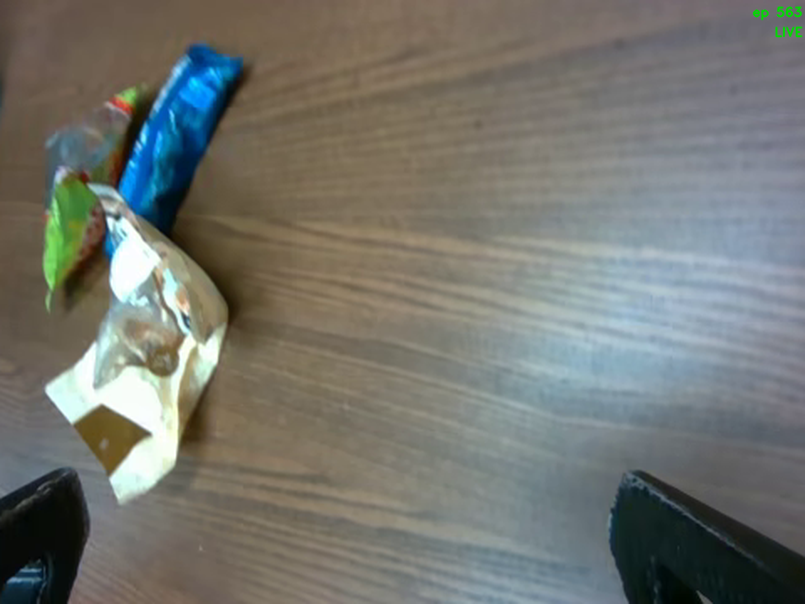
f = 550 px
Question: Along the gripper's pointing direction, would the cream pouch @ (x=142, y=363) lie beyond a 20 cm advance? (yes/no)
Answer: yes

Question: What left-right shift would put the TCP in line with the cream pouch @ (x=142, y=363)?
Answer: left: 15.0 cm

